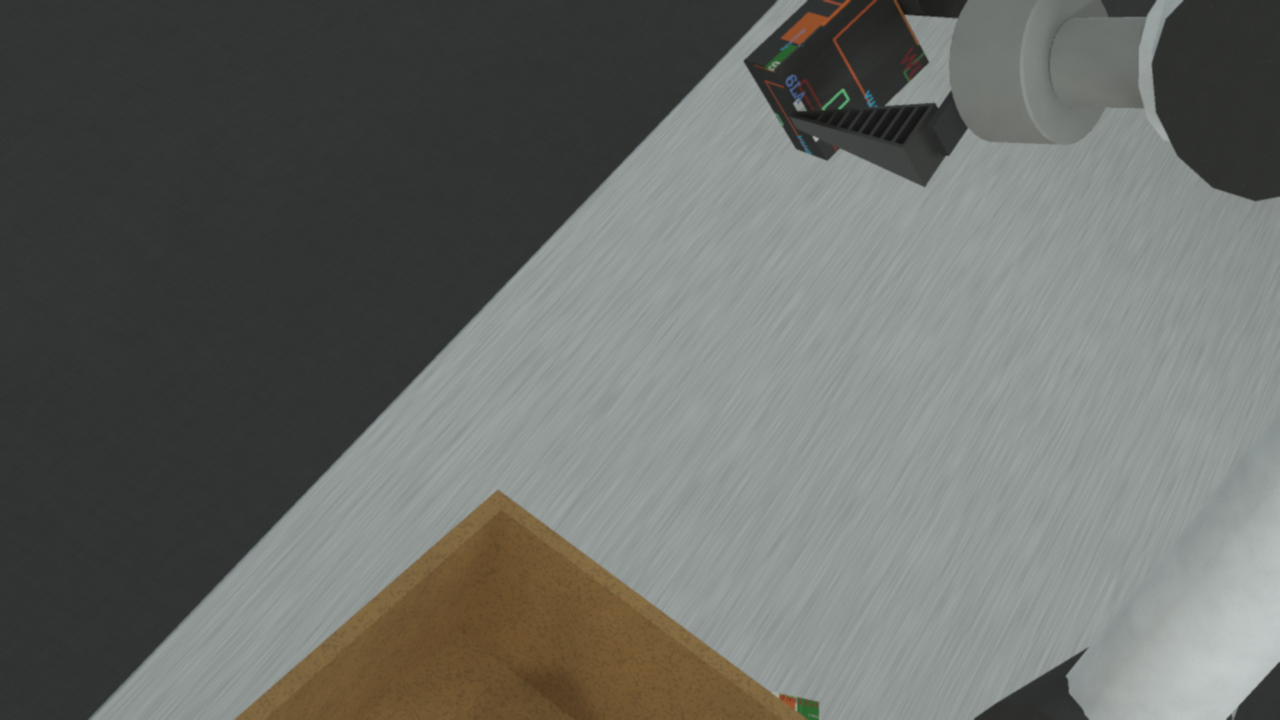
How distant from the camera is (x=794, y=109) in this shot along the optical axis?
3.757 ft

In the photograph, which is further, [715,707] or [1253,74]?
[715,707]

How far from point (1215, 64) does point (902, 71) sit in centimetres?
26.4

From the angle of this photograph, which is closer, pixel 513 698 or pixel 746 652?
pixel 513 698

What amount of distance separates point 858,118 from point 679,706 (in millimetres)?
351

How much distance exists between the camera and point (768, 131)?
5.641ft

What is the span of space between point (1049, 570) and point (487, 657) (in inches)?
16.84

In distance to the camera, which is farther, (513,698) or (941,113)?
(513,698)

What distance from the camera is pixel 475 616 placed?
4.120 feet

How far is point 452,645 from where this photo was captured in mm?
1263

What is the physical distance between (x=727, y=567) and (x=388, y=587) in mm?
312

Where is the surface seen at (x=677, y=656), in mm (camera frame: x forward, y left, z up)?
(1169, -21, -167)

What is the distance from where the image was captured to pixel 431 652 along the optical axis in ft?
4.11

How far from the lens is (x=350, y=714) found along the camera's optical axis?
118.3 cm

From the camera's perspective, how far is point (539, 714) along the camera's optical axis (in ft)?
4.09

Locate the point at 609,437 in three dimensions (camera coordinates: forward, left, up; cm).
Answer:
(142.7, 2.1, -5.3)

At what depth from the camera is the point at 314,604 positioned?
4.139 ft
